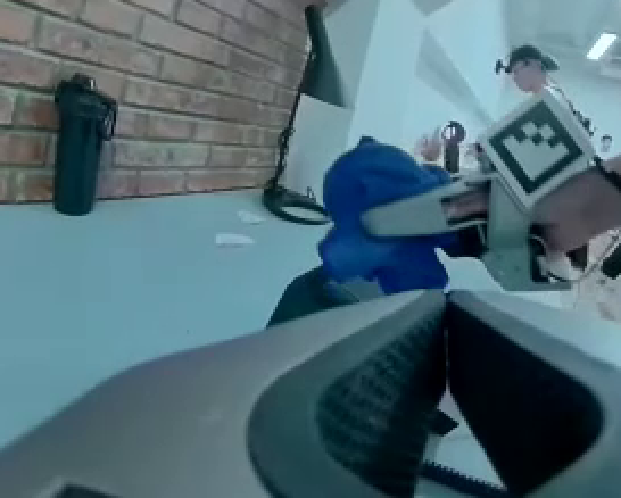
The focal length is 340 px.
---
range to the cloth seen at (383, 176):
281 millimetres
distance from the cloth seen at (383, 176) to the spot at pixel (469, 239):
89 millimetres
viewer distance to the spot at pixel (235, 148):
902 millimetres
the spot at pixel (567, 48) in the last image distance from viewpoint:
3464 millimetres
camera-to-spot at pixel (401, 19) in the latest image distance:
957 millimetres
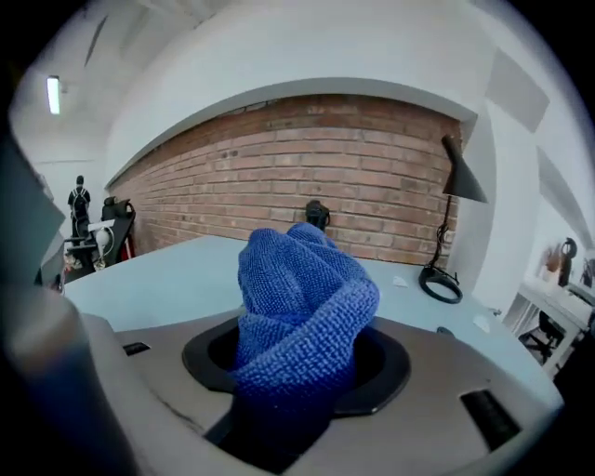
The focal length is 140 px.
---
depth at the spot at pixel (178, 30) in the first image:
634 millimetres
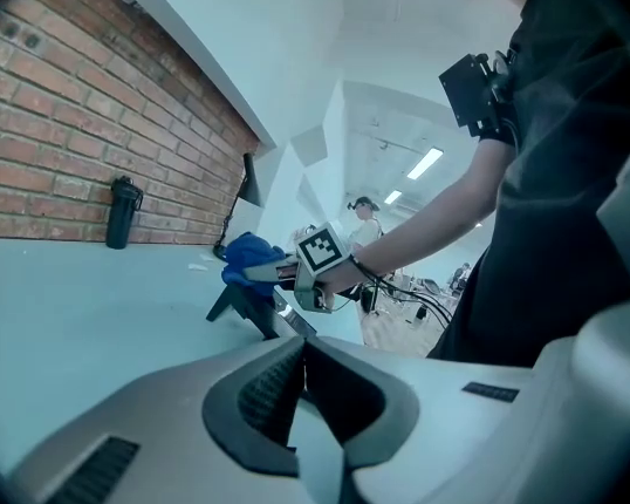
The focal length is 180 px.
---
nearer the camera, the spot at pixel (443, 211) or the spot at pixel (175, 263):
the spot at pixel (443, 211)
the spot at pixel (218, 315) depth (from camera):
297 millimetres
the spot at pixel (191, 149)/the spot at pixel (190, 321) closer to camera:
the spot at pixel (190, 321)
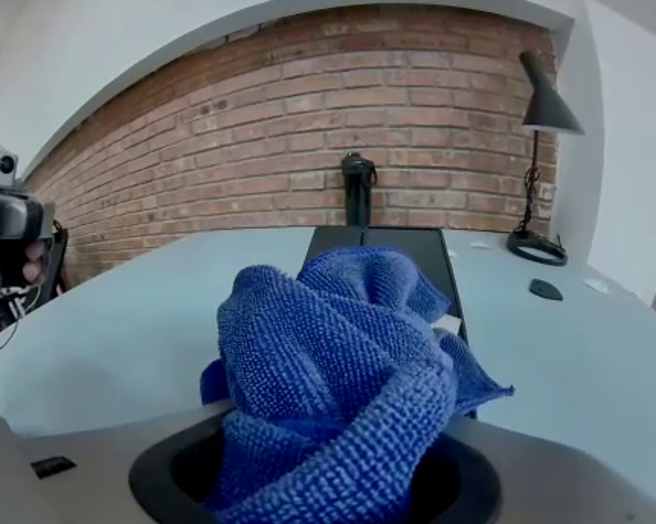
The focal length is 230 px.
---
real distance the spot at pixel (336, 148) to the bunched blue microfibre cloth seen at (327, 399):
706 millimetres
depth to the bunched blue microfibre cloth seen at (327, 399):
67 millimetres
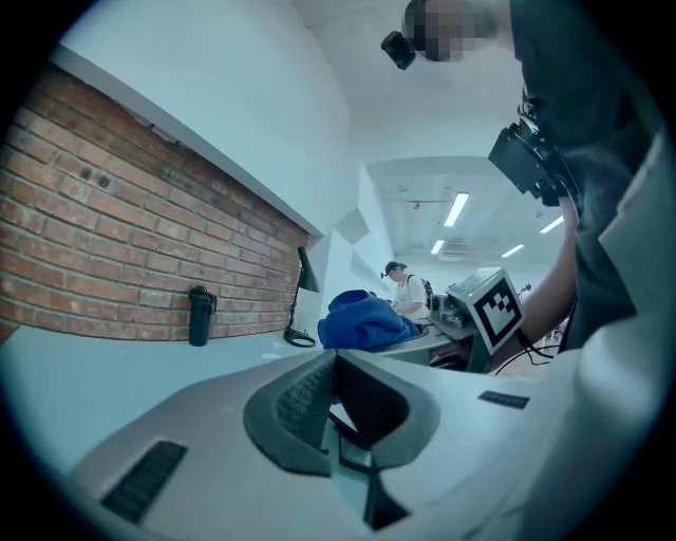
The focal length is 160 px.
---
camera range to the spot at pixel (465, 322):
135 millimetres
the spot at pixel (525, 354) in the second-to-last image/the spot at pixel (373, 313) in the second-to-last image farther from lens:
the spot at pixel (525, 354) in the second-to-last image
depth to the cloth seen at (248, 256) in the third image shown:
310 millimetres
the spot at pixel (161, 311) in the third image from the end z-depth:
256 millimetres
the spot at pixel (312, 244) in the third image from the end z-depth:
271 millimetres
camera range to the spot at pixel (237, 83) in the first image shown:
812 millimetres
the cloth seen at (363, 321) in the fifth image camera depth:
162 millimetres
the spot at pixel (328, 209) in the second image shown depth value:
501 millimetres
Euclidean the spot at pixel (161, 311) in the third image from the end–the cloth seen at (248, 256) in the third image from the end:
202 millimetres
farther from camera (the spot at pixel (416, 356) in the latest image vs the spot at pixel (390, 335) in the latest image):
the spot at pixel (390, 335) in the latest image
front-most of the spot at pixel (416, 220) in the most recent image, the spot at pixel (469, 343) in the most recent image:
the spot at pixel (469, 343) in the most recent image
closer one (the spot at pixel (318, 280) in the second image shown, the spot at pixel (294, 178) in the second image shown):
the spot at pixel (318, 280) in the second image shown
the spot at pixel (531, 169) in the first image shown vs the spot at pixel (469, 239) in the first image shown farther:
the spot at pixel (469, 239) in the first image shown
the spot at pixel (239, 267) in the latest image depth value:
660 millimetres
